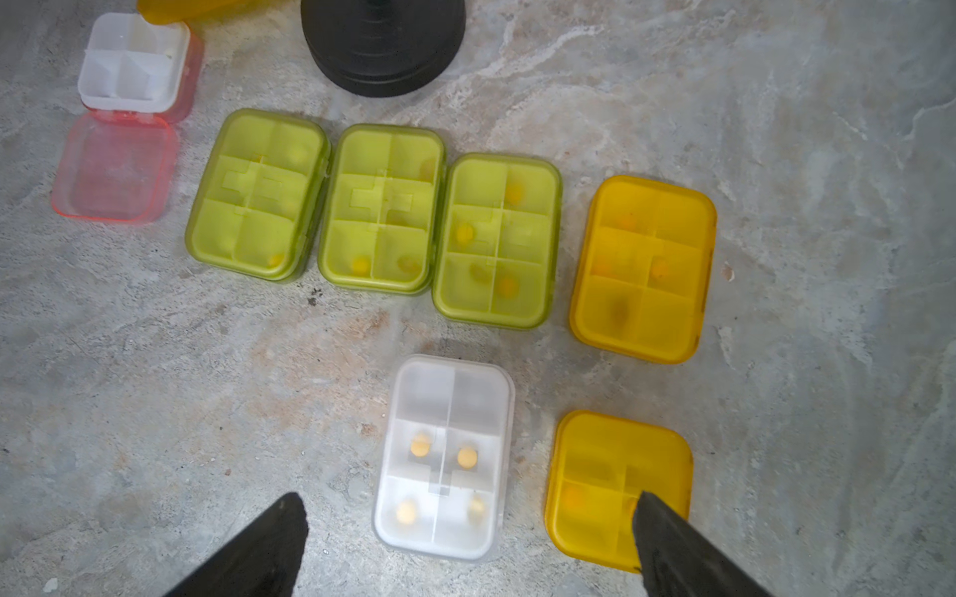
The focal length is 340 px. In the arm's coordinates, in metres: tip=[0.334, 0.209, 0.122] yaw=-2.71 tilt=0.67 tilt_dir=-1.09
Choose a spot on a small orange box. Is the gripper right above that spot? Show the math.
Small orange box: pixel (618, 481)
Where the gripper would land: (470, 452)
Offset right in the image ≈ 0.079 m
Offset up in the image ≈ -0.013 m
Image right, in the arm's axes = (cos(yaw), sin(yaw)) = (cos(-2.71), sin(-2.71)) = (-0.908, -0.418)
Image up, in the arm's axes = (-sin(yaw), cos(yaw)) = (0.418, -0.908)
Move = offset right × image right + offset up × image up = 0.079 × (-0.908, -0.418) + (-0.013) × (0.418, -0.908) = (-0.077, -0.021) m
Target = tip + move = (0.334, 0.209) + (-0.077, -0.021) = (0.257, 0.188) m
Length of the move = √((-0.077)² + (-0.021)²) = 0.080 m
Lined up (within 0.02 m)? 0.080 ≥ 0.02, so no
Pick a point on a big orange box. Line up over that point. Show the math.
Big orange box: pixel (644, 269)
Where the gripper would land: (470, 452)
Offset right in the image ≈ 0.100 m
Offset up in the image ≈ 0.096 m
Image right, in the arm's axes = (cos(yaw), sin(yaw)) = (cos(-2.71), sin(-2.71)) = (-0.908, -0.418)
Image up, in the arm's axes = (-sin(yaw), cos(yaw)) = (0.418, -0.908)
Move = offset right × image right + offset up × image up = 0.100 × (-0.908, -0.418) + 0.096 × (0.418, -0.908) = (-0.051, -0.129) m
Target = tip + move = (0.334, 0.209) + (-0.051, -0.129) = (0.283, 0.080) m
Length of the move = √((-0.051)² + (-0.129)²) = 0.139 m
Already lined up (within 0.02 m)? 0.139 ≥ 0.02, so no
